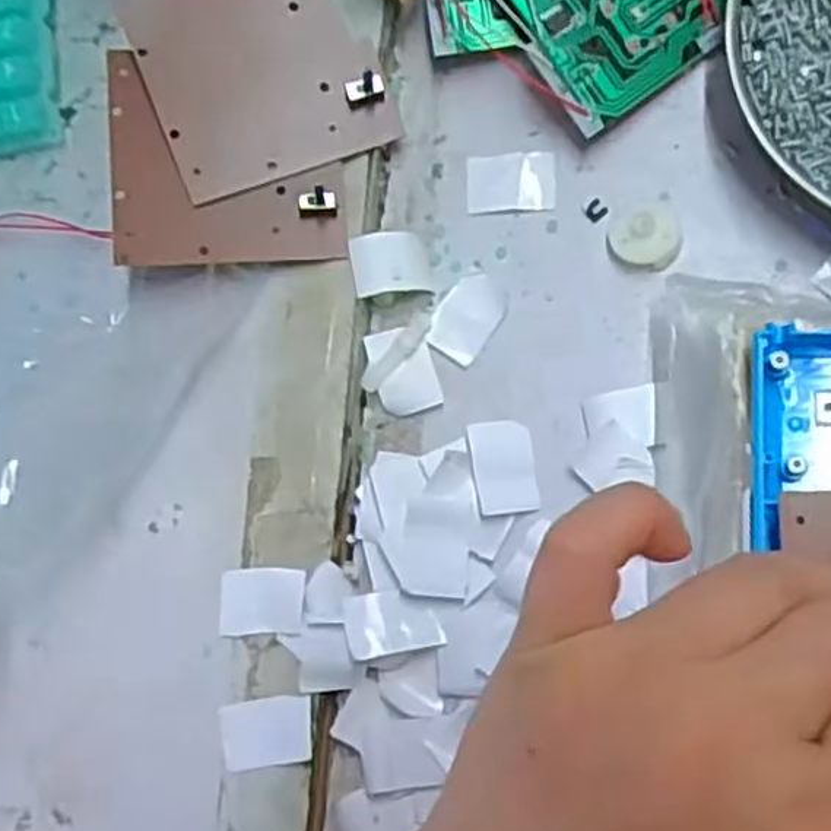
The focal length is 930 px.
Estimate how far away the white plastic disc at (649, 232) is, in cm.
30.1
